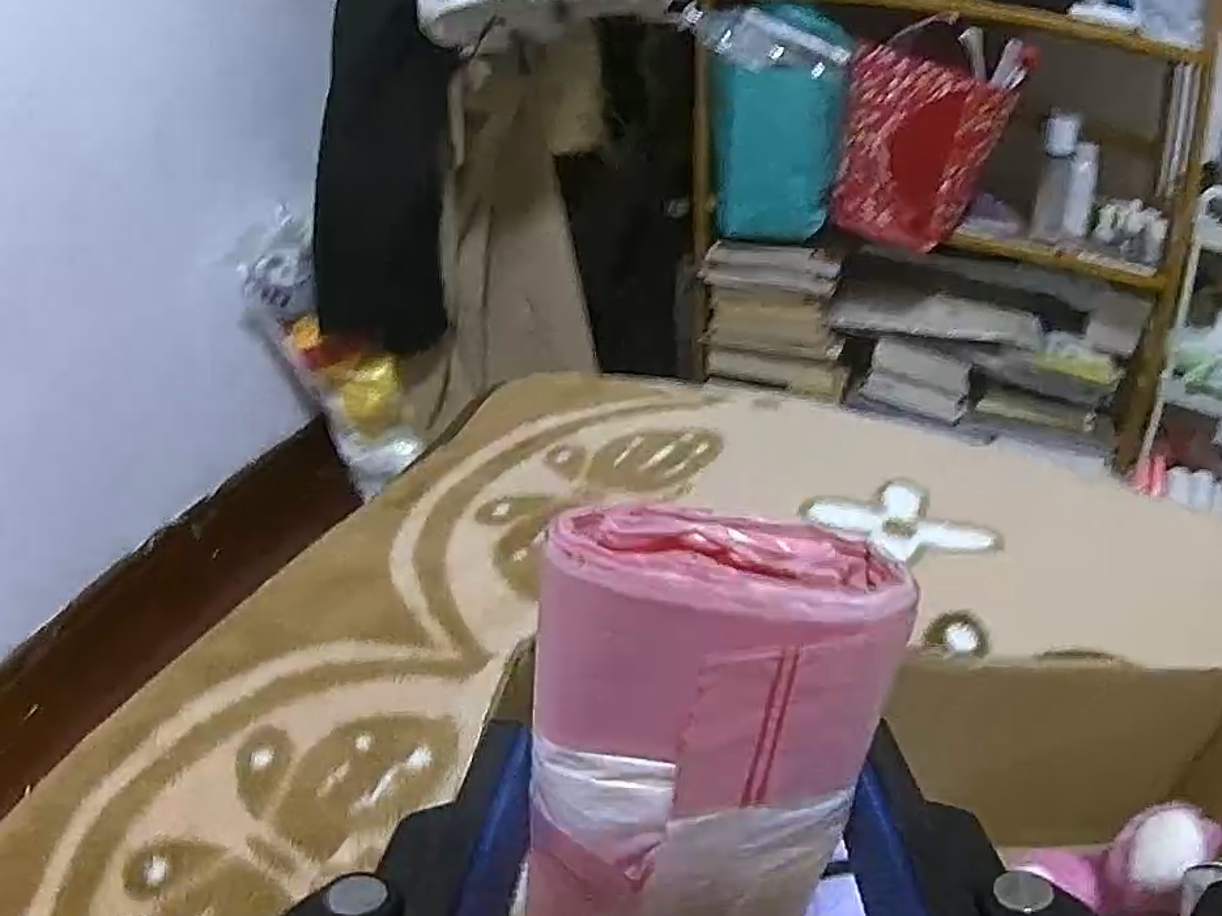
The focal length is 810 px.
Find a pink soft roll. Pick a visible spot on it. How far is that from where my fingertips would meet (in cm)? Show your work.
Where the fingertips would meet: at (684, 744), depth ≈ 13.1 cm
Pink soft roll: at (714, 661), depth ≈ 9.3 cm
Forward = object depth − fingertip depth = 9.3 − 13.1 = -3.8 cm
Right of the fingertips ≈ 0.4 cm
Down from the fingertips ≈ -2.0 cm
Straight-line distance = √(forward² + right² + down²) = √((-3.8)² + 0.4² + (-2.0)²) = 4.3 cm
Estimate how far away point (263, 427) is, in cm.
116.8
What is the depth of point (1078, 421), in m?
1.104
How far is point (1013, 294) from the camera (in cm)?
108.3
